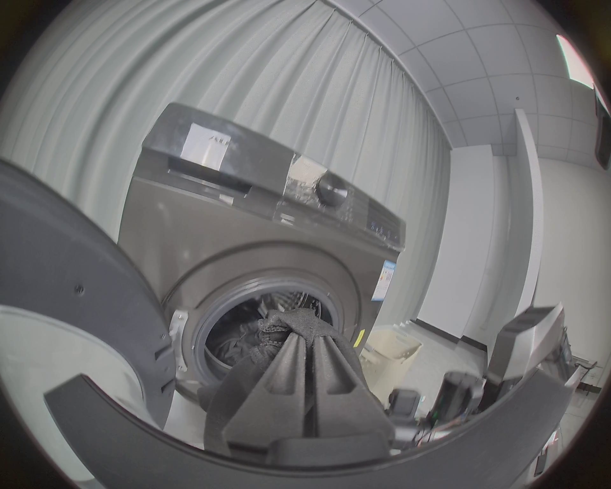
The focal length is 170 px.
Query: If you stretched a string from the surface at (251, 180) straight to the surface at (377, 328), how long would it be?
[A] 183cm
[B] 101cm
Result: [B]
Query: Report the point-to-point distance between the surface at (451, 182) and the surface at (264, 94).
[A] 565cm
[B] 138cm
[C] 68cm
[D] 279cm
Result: [D]
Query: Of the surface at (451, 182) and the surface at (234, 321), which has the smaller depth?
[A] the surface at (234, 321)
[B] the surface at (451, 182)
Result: [A]
